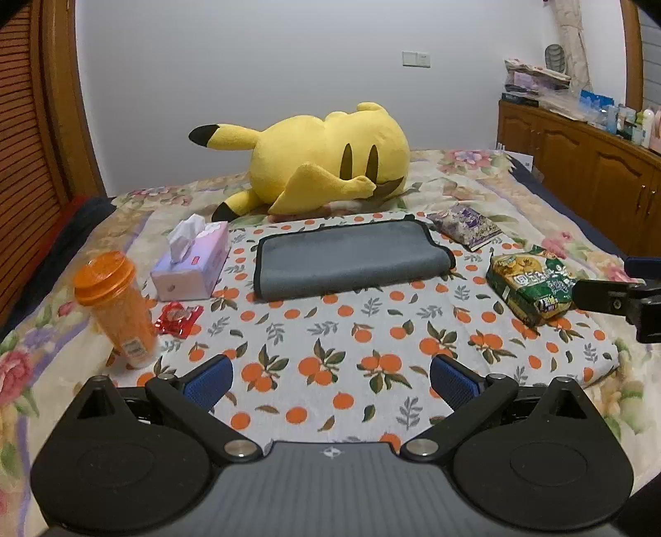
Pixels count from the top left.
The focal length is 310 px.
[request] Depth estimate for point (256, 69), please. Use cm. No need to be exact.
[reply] Roughly 130 centimeters from the viewpoint.
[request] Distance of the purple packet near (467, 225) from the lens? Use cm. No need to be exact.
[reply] Roughly 53 centimeters.
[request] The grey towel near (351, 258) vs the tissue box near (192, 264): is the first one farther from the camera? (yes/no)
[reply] Yes
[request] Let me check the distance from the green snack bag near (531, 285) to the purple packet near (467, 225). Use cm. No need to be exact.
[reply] My estimate is 20 centimeters.
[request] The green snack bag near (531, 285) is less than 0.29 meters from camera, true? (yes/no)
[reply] No
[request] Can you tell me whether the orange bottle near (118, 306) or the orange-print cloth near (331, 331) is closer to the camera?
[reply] The orange bottle is the nearer one.
